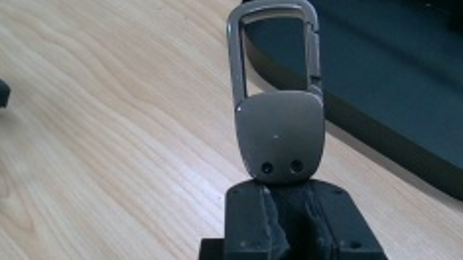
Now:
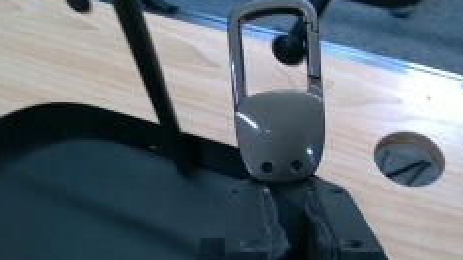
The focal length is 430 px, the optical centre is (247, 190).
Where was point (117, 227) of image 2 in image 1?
[388, 55]
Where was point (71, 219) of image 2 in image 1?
[350, 41]
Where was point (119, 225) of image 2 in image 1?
[390, 53]
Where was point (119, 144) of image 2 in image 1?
out of view
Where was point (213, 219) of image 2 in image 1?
out of view
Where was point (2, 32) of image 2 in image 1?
out of view
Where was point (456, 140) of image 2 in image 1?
out of view
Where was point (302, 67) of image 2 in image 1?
out of view
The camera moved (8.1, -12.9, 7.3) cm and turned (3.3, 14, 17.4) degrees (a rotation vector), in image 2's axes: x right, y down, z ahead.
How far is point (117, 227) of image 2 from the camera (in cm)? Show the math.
In image 1: (388, 55)
Lens distortion: small
Without the rotation = (388, 55) rotated by (-3.3, -14, -17.4) degrees = (238, 67)
Parallax in y = 67 − 227 = -160 px
Pixels from centre = 67 − 190 = -123 px
Depth = (focal length × move down − pixels from centre × move ahead) ÷ parallax = (430 × (-12.9) − (-123) × 7.3) ÷ (-160) = (-5547 − (-897.9)) ÷ (-160) = -4649.1 ÷ (-160) = 29.1 cm
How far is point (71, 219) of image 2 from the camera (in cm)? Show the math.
In image 1: (350, 41)
Lens distortion: small
Without the rotation = (350, 41) rotated by (-3.3, -14, -17.4) degrees = (200, 63)
Parallax in y = 63 − 219 = -156 px
Pixels from centre = 63 − 190 = -127 px
Depth = (focal length × move down − pixels from centre × move ahead) ÷ parallax = (430 × (-12.9) − (-127) × 7.3) ÷ (-156) = (-5547 − (-927.1)) ÷ (-156) = -4619.9 ÷ (-156) = 29.6 cm
